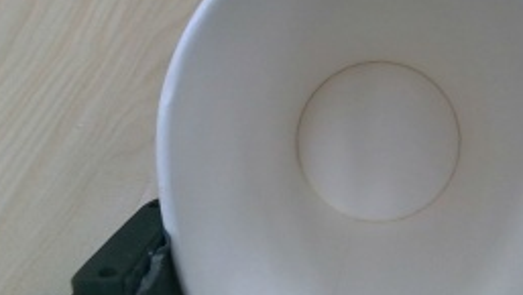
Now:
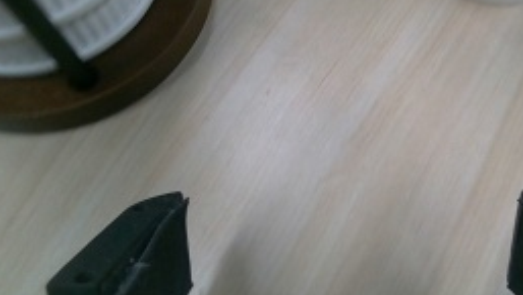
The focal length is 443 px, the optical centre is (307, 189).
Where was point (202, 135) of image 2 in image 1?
out of view
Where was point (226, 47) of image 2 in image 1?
out of view
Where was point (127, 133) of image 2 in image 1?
out of view
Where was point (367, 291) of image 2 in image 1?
out of view
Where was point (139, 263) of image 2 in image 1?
on the gripper
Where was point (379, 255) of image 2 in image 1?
out of view
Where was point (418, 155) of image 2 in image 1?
out of view
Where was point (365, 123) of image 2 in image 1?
out of view
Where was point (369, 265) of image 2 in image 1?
out of view
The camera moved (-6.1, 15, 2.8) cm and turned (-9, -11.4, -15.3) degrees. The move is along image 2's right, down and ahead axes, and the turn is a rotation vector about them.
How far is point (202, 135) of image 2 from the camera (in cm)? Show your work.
Same point in image 1: out of view, so can't triangulate
Estimated depth ≈ 14.1 cm
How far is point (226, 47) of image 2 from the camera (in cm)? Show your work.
Same point in image 1: out of view, so can't triangulate
Estimated depth ≈ 15.2 cm
